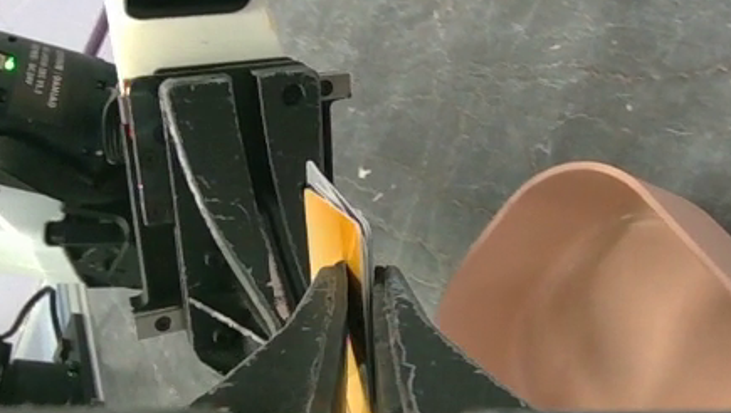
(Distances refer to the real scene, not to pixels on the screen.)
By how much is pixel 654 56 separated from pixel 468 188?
0.099 m

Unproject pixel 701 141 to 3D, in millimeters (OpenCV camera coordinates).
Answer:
(110, -21, 236)

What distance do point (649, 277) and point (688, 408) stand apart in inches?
1.63

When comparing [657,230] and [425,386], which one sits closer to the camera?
[425,386]

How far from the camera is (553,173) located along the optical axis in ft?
0.741

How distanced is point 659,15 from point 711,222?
0.090m

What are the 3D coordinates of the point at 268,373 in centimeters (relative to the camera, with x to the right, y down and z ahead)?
(-1.2, 2.1, 9.0)

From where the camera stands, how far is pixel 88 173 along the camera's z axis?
0.314 m

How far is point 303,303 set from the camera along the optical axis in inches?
4.71

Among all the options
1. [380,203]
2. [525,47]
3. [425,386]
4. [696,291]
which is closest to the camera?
[425,386]

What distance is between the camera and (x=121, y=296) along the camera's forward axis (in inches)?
27.13

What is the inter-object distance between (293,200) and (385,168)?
15.3cm

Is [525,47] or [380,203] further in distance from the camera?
[380,203]

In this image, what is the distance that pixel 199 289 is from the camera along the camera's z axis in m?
0.247

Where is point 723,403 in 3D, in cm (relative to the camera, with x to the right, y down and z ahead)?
(10.2, 5.6, 20.6)

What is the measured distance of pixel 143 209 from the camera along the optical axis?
240 millimetres

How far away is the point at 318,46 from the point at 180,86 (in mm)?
261

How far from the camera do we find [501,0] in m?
0.334

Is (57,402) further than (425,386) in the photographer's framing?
Yes

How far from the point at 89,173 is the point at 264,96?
120 mm

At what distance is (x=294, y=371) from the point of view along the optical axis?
3.52 inches

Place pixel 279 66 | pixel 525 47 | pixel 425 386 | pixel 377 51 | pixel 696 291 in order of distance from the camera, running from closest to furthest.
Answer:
pixel 425 386
pixel 696 291
pixel 279 66
pixel 525 47
pixel 377 51

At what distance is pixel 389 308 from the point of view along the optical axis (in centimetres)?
11.5
